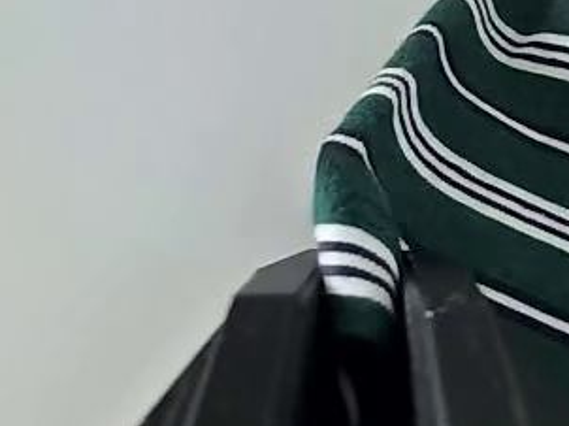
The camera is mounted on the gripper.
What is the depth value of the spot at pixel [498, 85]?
approximately 12.0 cm
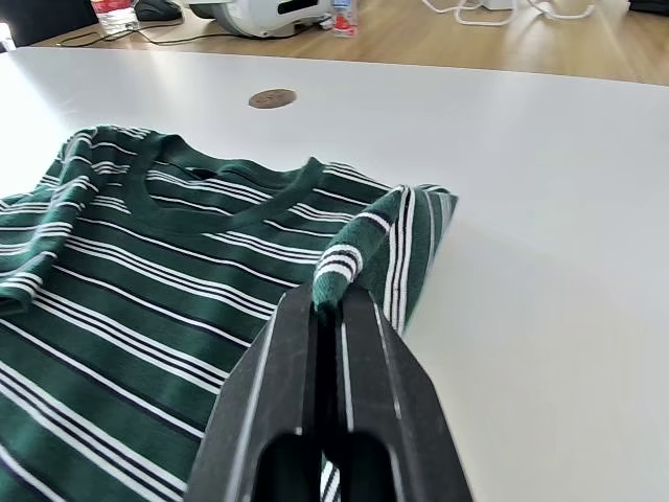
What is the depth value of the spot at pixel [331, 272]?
approximately 8.5 cm
